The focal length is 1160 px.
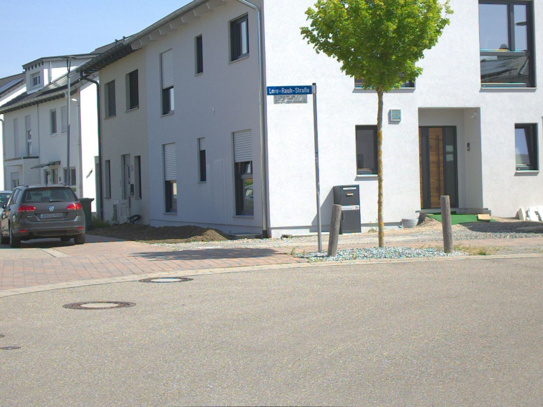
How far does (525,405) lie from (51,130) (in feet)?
168

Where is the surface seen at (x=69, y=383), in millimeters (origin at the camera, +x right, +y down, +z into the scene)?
(-1484, 1316, 8538)

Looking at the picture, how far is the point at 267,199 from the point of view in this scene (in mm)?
27702

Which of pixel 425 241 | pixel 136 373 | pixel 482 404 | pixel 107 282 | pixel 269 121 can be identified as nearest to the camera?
pixel 482 404

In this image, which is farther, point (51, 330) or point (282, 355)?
point (51, 330)

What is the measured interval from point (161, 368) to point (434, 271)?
8.69m

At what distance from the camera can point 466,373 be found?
8.96 m

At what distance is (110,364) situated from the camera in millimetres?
9412

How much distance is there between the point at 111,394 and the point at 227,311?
4792 mm

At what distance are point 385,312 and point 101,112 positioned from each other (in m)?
40.1

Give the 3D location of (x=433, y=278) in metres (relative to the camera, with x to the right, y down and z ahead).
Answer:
(2.27, 1.04, 16.30)

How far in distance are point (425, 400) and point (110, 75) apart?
148 feet

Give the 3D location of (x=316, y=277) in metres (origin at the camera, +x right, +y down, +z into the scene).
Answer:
(0.65, 1.05, 16.61)

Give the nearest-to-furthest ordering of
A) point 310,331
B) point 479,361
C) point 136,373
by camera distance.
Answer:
point 136,373, point 479,361, point 310,331

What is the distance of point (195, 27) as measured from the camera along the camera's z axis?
3323 cm

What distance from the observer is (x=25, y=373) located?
29.7 ft

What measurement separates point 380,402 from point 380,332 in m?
3.24

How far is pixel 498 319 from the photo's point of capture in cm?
1212

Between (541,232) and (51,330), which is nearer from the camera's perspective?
(51,330)

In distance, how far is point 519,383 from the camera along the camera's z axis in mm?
8509

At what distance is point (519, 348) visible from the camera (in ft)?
33.7

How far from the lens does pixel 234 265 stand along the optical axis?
18527 millimetres

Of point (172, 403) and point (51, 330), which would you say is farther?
point (51, 330)
